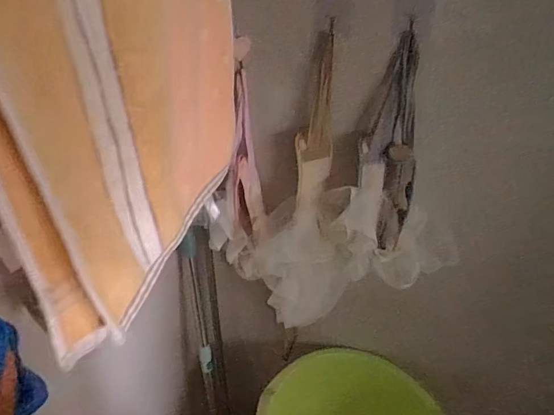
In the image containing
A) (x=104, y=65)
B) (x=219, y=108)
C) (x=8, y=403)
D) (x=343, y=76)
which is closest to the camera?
(x=104, y=65)

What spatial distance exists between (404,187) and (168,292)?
53.8 cm

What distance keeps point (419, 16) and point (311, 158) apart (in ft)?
0.906

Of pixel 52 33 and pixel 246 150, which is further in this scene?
pixel 246 150

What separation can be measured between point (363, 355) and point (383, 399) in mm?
109

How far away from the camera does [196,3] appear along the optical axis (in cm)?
40.9

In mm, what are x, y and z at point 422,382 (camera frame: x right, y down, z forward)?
(312, 375, 875)

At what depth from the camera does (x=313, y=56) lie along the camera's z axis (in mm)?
672

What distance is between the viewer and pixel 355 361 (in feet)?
3.358

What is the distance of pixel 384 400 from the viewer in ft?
3.179

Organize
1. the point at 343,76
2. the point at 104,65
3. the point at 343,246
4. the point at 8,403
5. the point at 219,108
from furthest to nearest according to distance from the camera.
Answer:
the point at 343,246
the point at 343,76
the point at 219,108
the point at 8,403
the point at 104,65

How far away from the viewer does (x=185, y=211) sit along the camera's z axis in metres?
0.445

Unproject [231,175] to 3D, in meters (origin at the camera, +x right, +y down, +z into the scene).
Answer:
(-0.085, -0.060, 0.768)

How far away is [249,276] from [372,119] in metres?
0.408

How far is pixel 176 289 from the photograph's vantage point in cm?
90.7

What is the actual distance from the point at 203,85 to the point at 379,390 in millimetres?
837

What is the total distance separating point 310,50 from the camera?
67.4cm

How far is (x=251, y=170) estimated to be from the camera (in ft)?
2.529

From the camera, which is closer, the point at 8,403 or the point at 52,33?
the point at 52,33

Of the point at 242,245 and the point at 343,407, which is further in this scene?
the point at 343,407

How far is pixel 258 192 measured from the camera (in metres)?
0.797

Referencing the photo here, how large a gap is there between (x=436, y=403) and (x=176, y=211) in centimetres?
72.7

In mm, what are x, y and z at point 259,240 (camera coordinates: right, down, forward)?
(-34, 66, 822)
